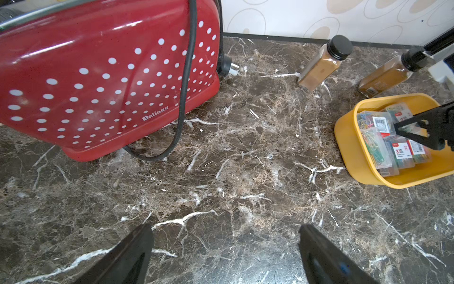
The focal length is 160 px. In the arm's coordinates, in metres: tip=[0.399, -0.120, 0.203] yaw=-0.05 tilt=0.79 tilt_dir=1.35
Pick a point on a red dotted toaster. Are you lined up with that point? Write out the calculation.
Red dotted toaster: at (106, 78)
Spot straight below the gripper: (206, 208)
Gap right in the picture ≈ -0.108 m
Gap up in the picture ≈ 0.120 m
Picture right, in the arm's axes = (cos(yaw), sin(yaw)) = (cos(-0.05), sin(-0.05)) = (0.999, -0.050)
Picture up, in the arm's axes = (-sin(yaw), cos(yaw)) = (0.050, 0.999)
Move = gap right * picture right + gap up * picture up = -0.108 * (0.999, -0.050) + 0.120 * (0.050, 0.999) = (-0.102, 0.125) m
Target = tip + move = (0.399, -0.120) + (-0.102, 0.125) = (0.297, 0.005) m
Distance to move = sqrt((-0.102)^2 + 0.125^2) = 0.161 m
Lined up (within 0.02 m)? 0.161 >= 0.02, so no
